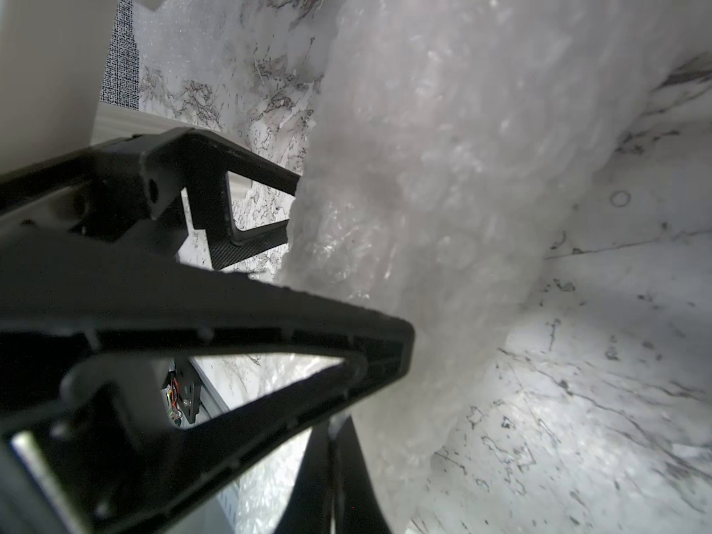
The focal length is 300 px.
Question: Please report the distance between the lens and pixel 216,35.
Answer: 31cm

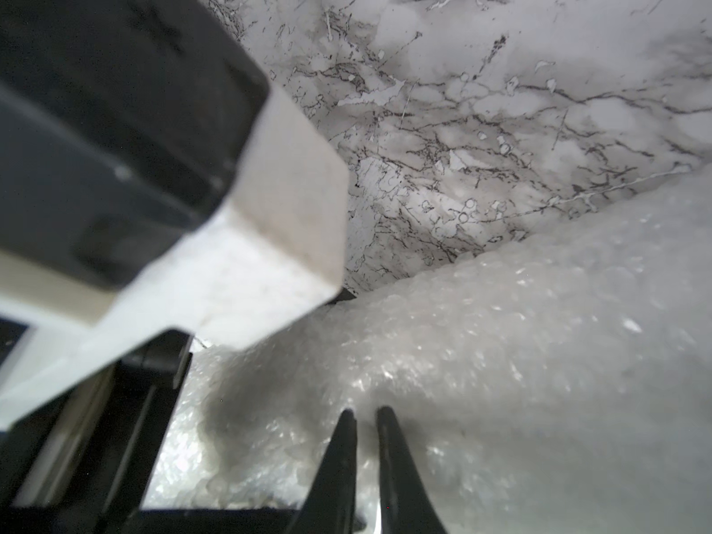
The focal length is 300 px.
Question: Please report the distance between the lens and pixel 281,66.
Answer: 23cm

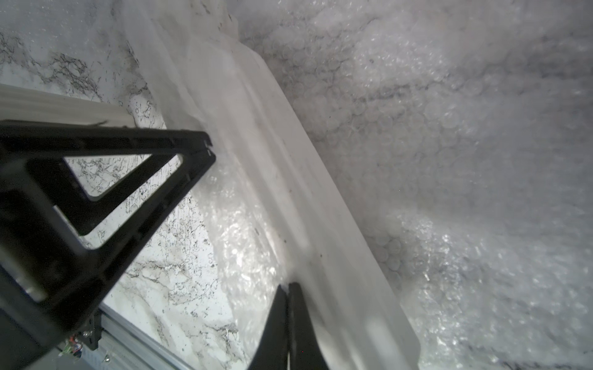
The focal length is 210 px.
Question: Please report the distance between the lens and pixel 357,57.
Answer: 15cm

